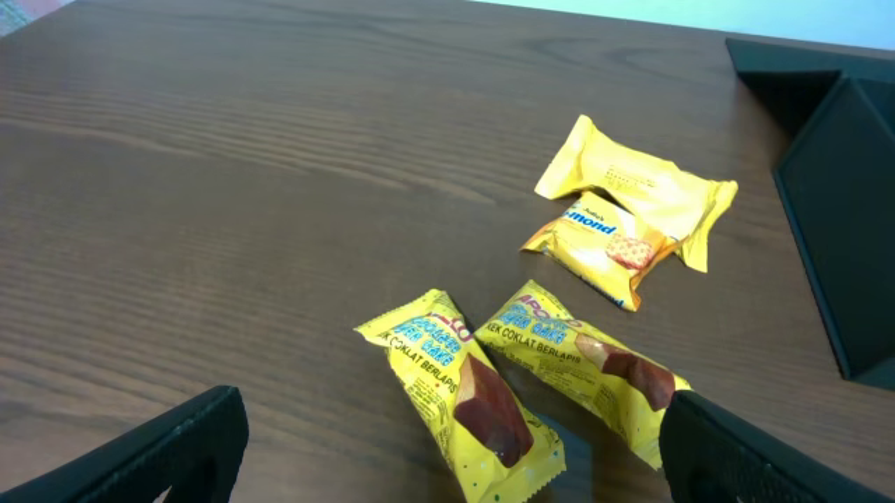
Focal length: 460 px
1. How far apart sideways are the gripper tips and the yellow Apollo snack packet at column 678, row 200, and in what direction? Answer in inches.
right by 5.5 in
2. Determine if the end effector, advanced 5 in along its pointing direction, would still be short of the yellow Apollo snack packet at column 678, row 200.
yes
